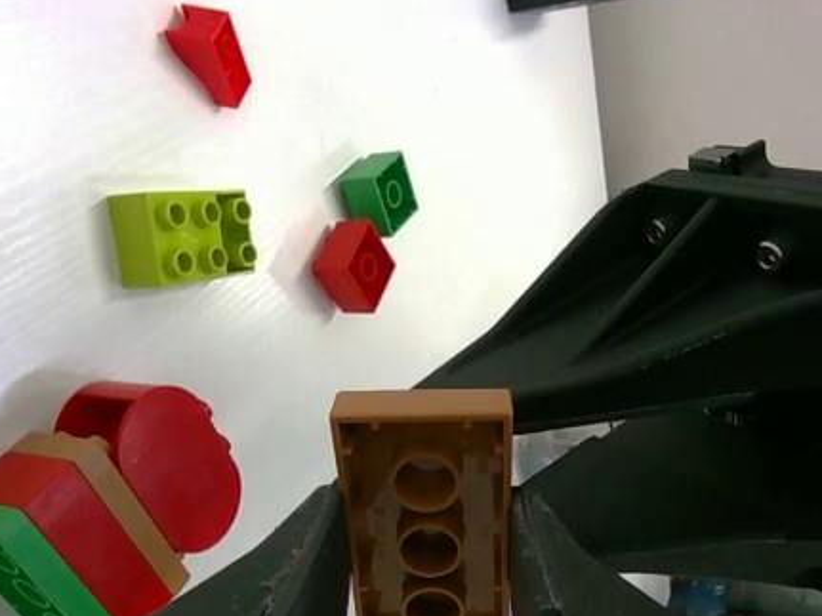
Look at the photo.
> Judging by the image, which way, down or up, should the green lego at (176,239) go to reach the red lego at (205,44)?
up
> Looking at this image, is the red lego at (205,44) narrow enough for a gripper whose fingers open to 2 inches?
Yep
> Is the green lego at (176,239) too wide for gripper fingers that max out at 0.7 inches?
Yep
